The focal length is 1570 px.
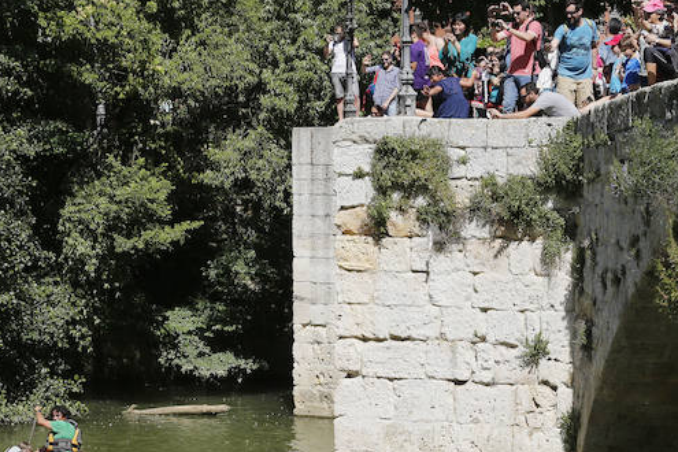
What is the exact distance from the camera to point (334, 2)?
26.1 meters

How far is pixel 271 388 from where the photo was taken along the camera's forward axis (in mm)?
27216

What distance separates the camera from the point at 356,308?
15.0 m

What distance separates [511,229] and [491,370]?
4.37ft

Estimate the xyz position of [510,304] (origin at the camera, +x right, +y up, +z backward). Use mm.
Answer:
(1593, -732, -14544)

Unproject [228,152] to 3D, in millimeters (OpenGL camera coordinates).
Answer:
(-1814, 1197, -25743)

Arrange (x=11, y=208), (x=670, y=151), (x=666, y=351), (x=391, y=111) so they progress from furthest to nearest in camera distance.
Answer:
(x=11, y=208)
(x=391, y=111)
(x=666, y=351)
(x=670, y=151)

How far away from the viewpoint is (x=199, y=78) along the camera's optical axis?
2584 cm

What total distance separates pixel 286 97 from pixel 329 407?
17.2 feet

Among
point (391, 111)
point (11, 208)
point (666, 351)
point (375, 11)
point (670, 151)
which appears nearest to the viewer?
point (670, 151)

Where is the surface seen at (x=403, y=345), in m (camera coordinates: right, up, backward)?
(0.61, -1.14, -14.85)

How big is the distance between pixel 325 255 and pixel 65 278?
4486mm

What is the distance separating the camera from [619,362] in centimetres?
1309

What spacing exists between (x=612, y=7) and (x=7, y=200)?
44.3 ft

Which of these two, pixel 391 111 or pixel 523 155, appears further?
pixel 391 111

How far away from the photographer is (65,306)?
79.4ft

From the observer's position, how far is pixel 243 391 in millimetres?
26895

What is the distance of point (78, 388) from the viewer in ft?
79.4

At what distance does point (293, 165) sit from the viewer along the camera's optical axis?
23.5 metres

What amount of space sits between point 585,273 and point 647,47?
6.77 feet

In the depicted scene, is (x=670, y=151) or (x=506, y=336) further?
(x=506, y=336)

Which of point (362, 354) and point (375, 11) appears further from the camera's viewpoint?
point (375, 11)

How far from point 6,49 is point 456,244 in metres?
13.0
